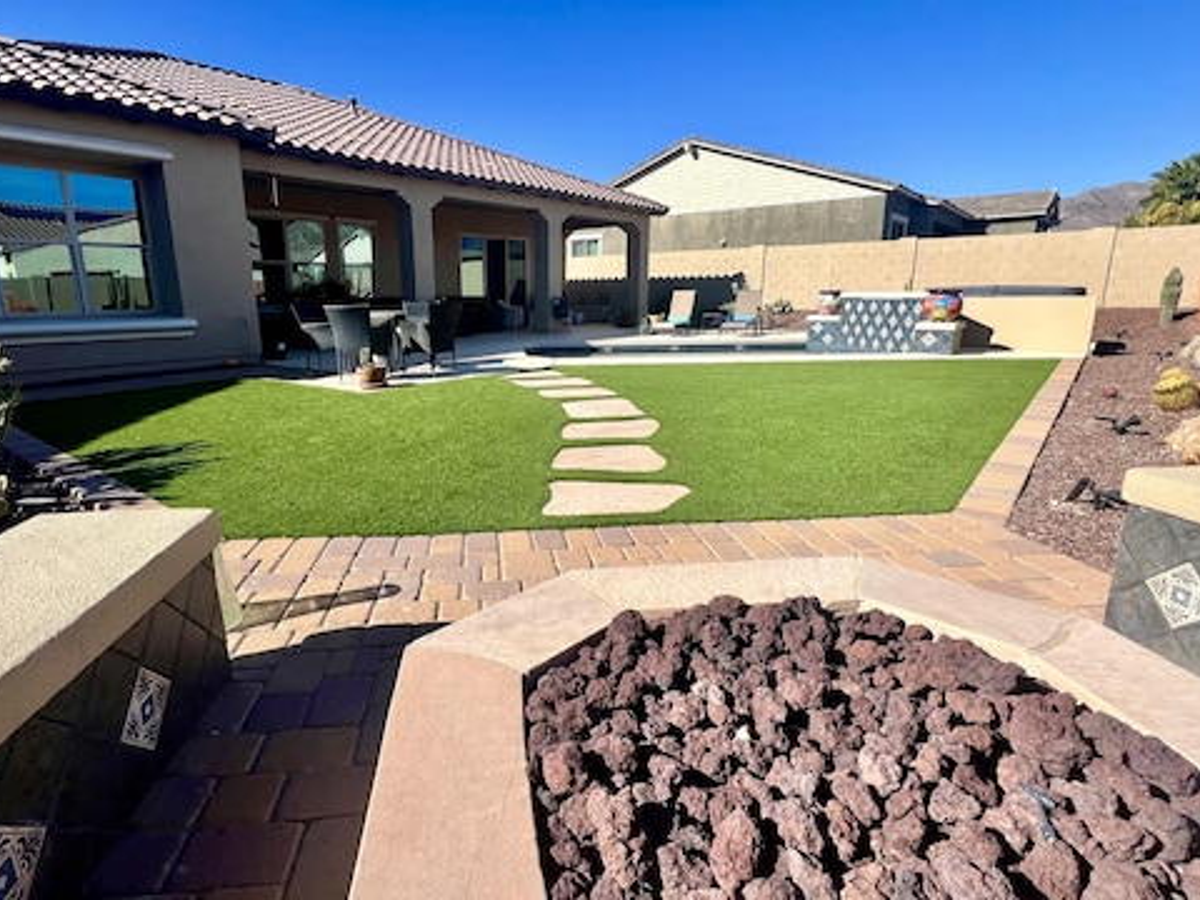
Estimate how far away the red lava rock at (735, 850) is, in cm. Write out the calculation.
Edges: (743, 810), (727, 891)
Actual size ≈ 13.0 cm
Size in pixels = √((743 - 727)² + (891 - 810)²) = 83 px
Focal length ≈ 660 px
Depth = focal length · actual size / size in pixels = 660 · 13.0 / 83 = 103.4 cm
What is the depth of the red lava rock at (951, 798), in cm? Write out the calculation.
Edges: (932, 790), (976, 819)
Actual size ≈ 8.9 cm
Size in pixels = √((976 - 932)² + (819 - 790)²) = 53 px
Depth = focal length · actual size / size in pixels = 660 · 8.9 / 53 = 110.8 cm
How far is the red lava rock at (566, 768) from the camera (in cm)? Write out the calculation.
Edges: (564, 742), (564, 794)
Actual size ≈ 9.6 cm
Size in pixels = 794 - 742 = 52 px
Depth = focal length · actual size / size in pixels = 660 · 9.6 / 52 = 121.8 cm
